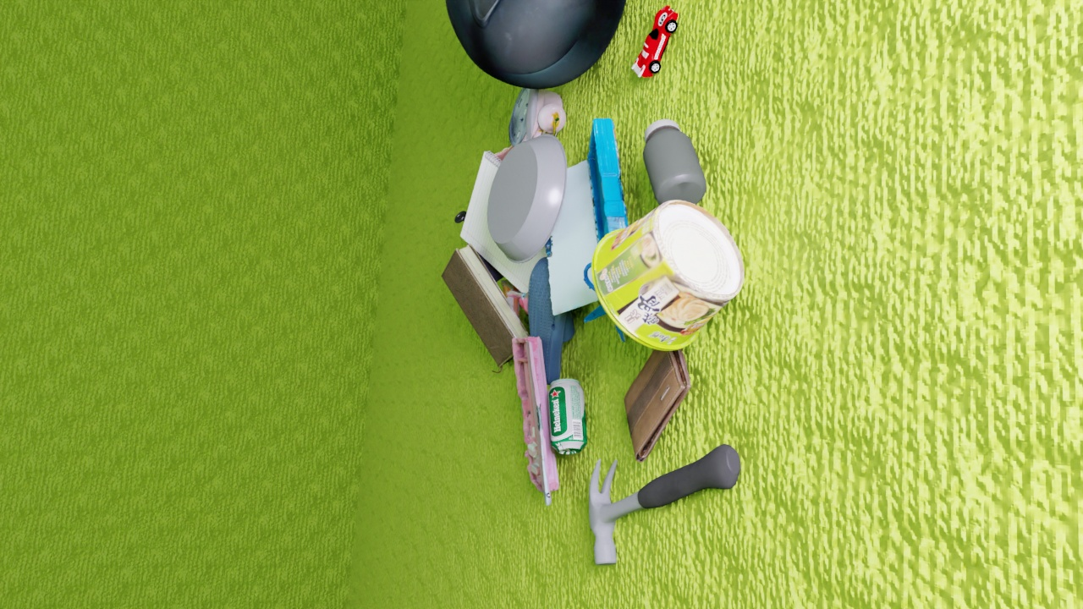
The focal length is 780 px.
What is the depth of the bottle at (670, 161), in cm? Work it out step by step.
Edge pixels: (662, 119), (688, 201)
True size across the line of sight ≈ 10.1 cm
Apparent size = sqrt((688 - 662)^2 + (201 - 119)^2) = 86 px
Depth = focal length * true size / apparent size = 780 * 10.1 / 86 = 91.6 cm
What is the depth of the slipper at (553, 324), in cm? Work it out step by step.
Edge pixels: (542, 258), (548, 383)
True size across the line of sight ≈ 19.4 cm
Apparent size = sqrt((548 - 542)^2 + (383 - 258)^2) = 125 px
Depth = focal length * true size / apparent size = 780 * 19.4 / 125 = 121.1 cm
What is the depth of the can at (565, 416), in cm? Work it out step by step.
Edge pixels: (565, 378), (569, 455)
True size across the line of sight ≈ 11.0 cm
Apparent size = sqrt((569 - 565)^2 + (455 - 378)^2) = 77 px
Depth = focal length * true size / apparent size = 780 * 11.0 / 77 = 111.4 cm
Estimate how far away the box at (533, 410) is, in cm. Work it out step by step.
Edge pixels: (525, 337), (547, 504)
True size across the line of sight ≈ 24.8 cm
Apparent size = sqrt((547 - 525)^2 + (504 - 337)^2) = 168 px
Depth = focal length * true size / apparent size = 780 * 24.8 / 168 = 115.1 cm
